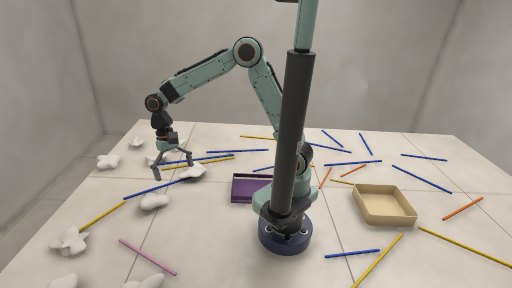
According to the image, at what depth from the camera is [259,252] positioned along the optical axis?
2.564ft

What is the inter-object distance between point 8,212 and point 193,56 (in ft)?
5.985

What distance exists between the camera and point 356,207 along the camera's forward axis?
0.977 meters

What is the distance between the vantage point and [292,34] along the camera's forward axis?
2423mm

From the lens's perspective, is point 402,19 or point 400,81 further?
point 400,81

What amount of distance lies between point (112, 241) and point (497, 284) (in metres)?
1.100

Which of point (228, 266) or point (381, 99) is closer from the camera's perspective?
point (228, 266)

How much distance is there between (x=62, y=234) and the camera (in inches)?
29.62

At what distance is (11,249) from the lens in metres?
1.615

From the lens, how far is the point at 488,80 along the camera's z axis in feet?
6.578

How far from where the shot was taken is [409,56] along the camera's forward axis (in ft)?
8.295

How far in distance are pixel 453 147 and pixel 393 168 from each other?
0.502 meters

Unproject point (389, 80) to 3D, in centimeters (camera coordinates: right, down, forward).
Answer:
(132.8, -63.2, 264.1)

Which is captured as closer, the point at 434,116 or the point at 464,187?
the point at 464,187

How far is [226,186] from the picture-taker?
1037mm

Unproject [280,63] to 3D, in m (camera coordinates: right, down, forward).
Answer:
(0.235, -0.773, 2.550)

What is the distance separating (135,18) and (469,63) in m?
2.862

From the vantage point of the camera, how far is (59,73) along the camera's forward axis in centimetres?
219.3

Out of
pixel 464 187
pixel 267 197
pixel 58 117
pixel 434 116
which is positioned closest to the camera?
pixel 267 197

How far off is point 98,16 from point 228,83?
1.265 m

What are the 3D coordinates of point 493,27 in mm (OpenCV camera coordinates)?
(1775, -871, 1985)

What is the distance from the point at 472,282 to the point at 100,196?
1191 mm

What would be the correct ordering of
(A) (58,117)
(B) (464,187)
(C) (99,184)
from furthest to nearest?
(A) (58,117) > (B) (464,187) > (C) (99,184)
